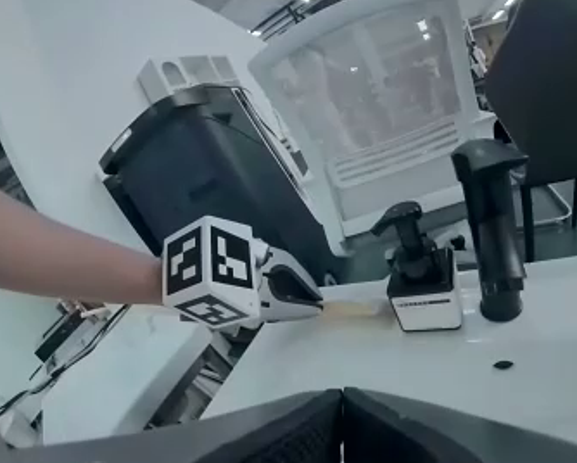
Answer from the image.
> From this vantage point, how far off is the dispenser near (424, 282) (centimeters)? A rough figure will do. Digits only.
22
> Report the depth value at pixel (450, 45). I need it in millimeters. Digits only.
417
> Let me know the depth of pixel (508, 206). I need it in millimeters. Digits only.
157
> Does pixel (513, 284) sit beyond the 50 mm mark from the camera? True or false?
true
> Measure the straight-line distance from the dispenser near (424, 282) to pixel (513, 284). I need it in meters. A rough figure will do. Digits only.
0.11
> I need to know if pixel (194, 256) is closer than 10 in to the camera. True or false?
true
